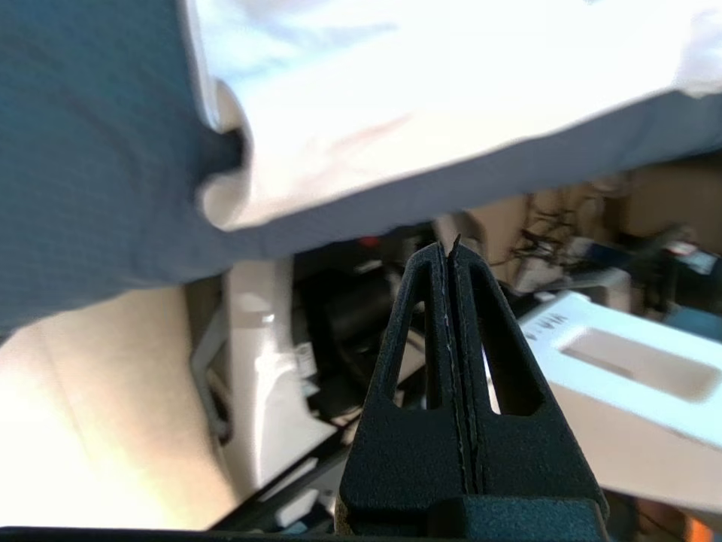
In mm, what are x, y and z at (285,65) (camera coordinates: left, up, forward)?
(37, 101, 247)

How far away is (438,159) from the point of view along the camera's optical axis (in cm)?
34.6

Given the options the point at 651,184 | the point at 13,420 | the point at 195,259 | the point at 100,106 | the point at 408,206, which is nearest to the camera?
the point at 100,106

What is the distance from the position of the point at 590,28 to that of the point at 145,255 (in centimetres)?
36.4

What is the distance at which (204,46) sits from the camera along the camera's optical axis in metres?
0.238

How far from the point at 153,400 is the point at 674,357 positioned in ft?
2.680

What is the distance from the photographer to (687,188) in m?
1.310

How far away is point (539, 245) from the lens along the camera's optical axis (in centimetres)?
147.6

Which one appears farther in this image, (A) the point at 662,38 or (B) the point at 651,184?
(B) the point at 651,184

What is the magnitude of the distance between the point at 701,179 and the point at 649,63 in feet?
3.423

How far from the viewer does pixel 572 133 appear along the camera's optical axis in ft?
1.494

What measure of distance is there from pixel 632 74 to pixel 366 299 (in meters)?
0.534

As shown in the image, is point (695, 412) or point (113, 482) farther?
point (113, 482)

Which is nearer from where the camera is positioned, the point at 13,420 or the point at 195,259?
the point at 195,259

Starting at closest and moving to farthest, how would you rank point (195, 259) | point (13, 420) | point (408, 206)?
point (195, 259) → point (408, 206) → point (13, 420)

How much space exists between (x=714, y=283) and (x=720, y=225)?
797mm

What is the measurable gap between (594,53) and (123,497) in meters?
0.994

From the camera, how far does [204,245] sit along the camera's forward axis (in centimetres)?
30.5

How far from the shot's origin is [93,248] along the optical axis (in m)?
0.257

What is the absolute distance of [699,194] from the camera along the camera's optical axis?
4.211ft

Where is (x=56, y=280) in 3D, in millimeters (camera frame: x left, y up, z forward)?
(151, -5, 259)

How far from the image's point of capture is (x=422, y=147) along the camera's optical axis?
0.325 metres

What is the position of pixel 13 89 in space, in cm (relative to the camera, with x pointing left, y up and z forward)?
(13.6, 7.1, 20.7)
